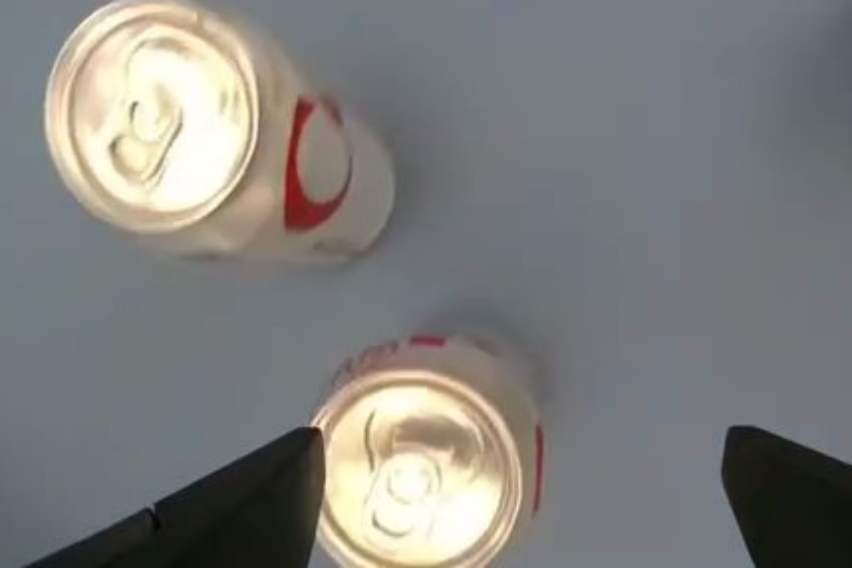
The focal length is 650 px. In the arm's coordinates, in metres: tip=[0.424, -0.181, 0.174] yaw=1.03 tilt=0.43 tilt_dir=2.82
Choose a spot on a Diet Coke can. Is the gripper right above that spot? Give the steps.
Diet Coke can: at (426, 420)
Where the gripper would land: (526, 434)
Offset right in the picture ~ -0.025 m
Offset up in the picture ~ 0.003 m
Picture right, in the arm's axes = (cos(yaw), sin(yaw)) = (cos(1.03), sin(1.03)) = (0.515, 0.857)
Picture up, in the arm's axes = (-sin(yaw), cos(yaw)) = (-0.857, 0.515)
Move = offset right * picture right + offset up * picture up = -0.025 * (0.515, 0.857) + 0.003 * (-0.857, 0.515) = (-0.015, -0.020) m
Target = tip + move = (0.424, -0.181) + (-0.015, -0.020) = (0.409, -0.201) m
Length of the move = sqrt((-0.015)**2 + (-0.020)**2) = 0.025 m
Lined up (within 0.02 m)? 0.025 >= 0.02, so no
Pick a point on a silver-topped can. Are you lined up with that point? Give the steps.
Silver-topped can: at (227, 165)
Where the gripper would land: (526, 434)
Offset right in the picture ~ -0.076 m
Offset up in the picture ~ 0.068 m
Picture right, in the arm's axes = (cos(yaw), sin(yaw)) = (cos(1.03), sin(1.03)) = (0.515, 0.857)
Picture up, in the arm's axes = (-sin(yaw), cos(yaw)) = (-0.857, 0.515)
Move = offset right * picture right + offset up * picture up = -0.076 * (0.515, 0.857) + 0.068 * (-0.857, 0.515) = (-0.097, -0.030) m
Target = tip + move = (0.424, -0.181) + (-0.097, -0.030) = (0.327, -0.211) m
Length of the move = sqrt((-0.097)**2 + (-0.030)**2) = 0.102 m
Lined up (within 0.02 m)? 0.102 >= 0.02, so no
